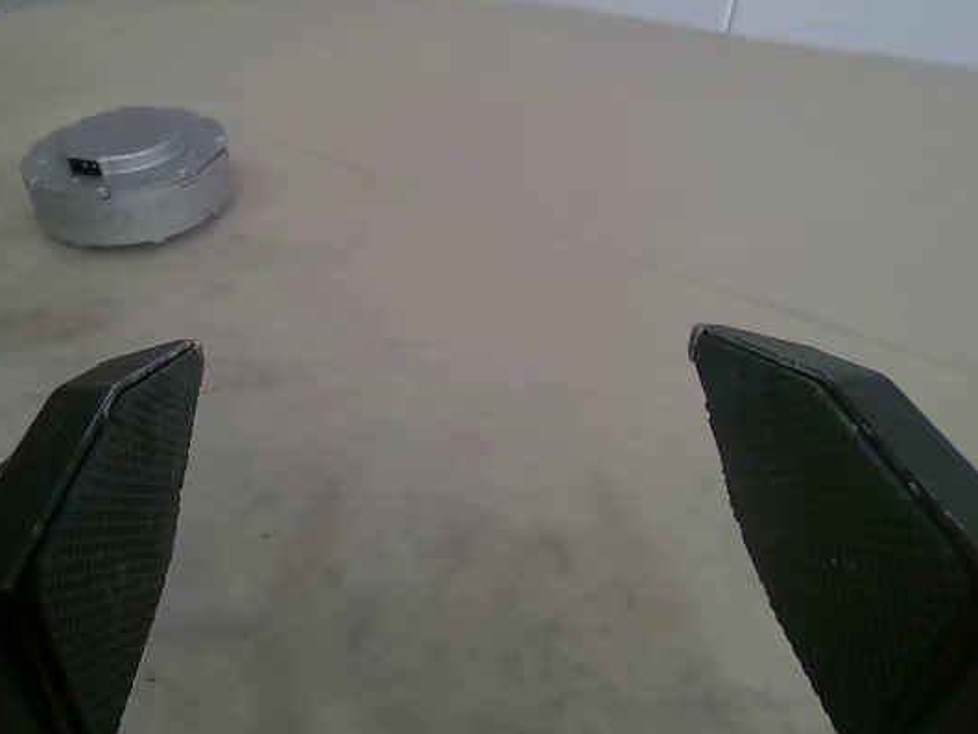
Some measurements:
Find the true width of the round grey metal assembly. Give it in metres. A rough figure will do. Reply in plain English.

The breadth of the round grey metal assembly is about 0.09 m.

